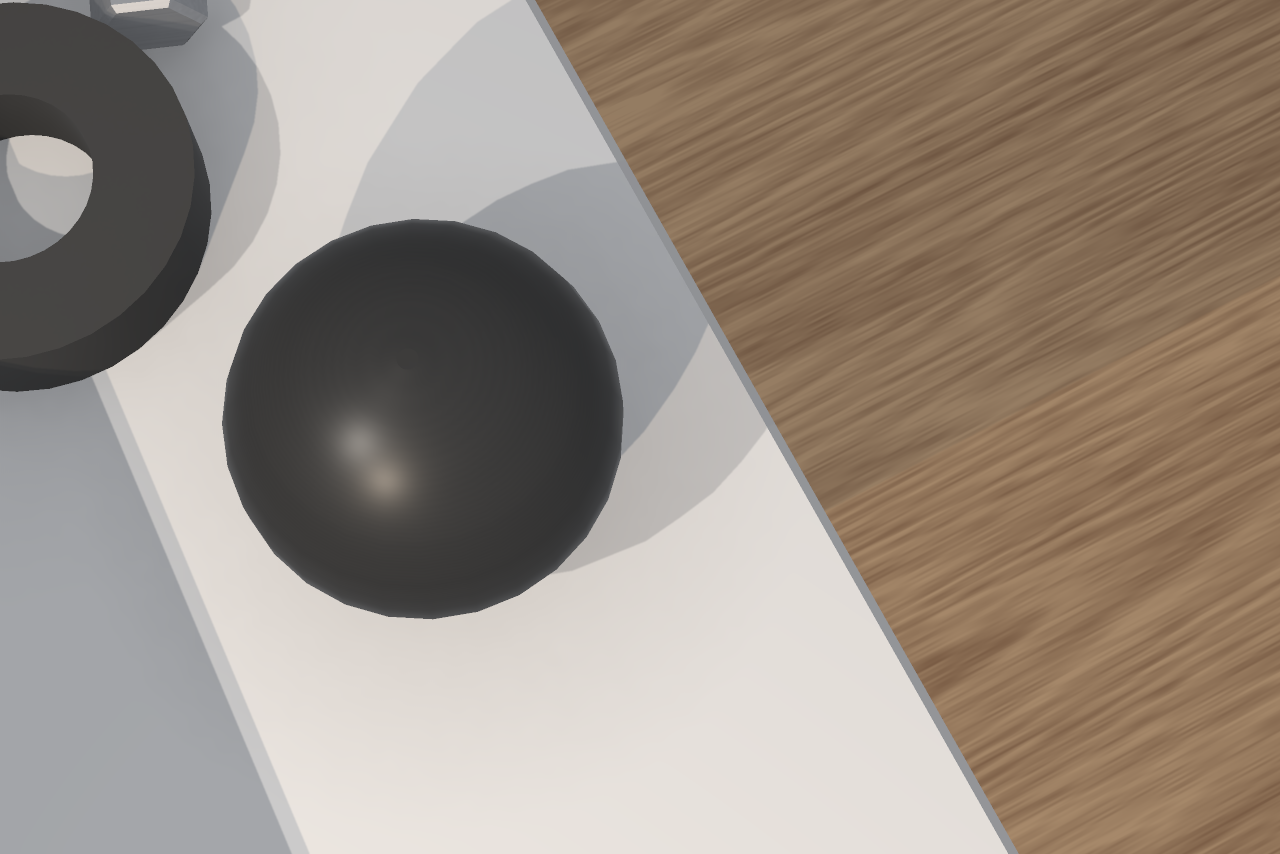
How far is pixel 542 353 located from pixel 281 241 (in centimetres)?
8.8

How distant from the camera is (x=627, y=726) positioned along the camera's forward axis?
456mm

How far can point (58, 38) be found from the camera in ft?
1.547

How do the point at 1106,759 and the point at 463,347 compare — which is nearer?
the point at 463,347

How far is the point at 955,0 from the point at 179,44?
3.461 ft

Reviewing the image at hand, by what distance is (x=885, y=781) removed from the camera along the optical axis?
17.85 inches

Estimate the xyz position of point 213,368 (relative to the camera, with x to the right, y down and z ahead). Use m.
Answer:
(-0.077, -0.011, 0.474)

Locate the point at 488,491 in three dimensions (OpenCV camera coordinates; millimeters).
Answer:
(-24, 10, 408)

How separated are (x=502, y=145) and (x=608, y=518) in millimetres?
74

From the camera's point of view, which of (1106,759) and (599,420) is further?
(1106,759)

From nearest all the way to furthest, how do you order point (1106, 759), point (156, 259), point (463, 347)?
point (463, 347) → point (156, 259) → point (1106, 759)

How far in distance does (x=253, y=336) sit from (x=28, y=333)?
2.23 inches

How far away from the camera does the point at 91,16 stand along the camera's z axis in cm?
48.3

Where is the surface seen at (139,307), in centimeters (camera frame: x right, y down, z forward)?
(-8.8, -2.1, 46.1)

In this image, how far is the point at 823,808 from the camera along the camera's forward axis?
17.80 inches

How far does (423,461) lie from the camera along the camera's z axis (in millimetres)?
404

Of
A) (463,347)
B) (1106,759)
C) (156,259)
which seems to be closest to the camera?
(463,347)

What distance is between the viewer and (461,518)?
408mm

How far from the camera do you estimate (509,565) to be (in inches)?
16.46

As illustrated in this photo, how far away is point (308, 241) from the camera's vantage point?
48.1cm

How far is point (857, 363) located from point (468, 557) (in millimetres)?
1034

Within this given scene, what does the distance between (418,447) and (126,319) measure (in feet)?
0.272
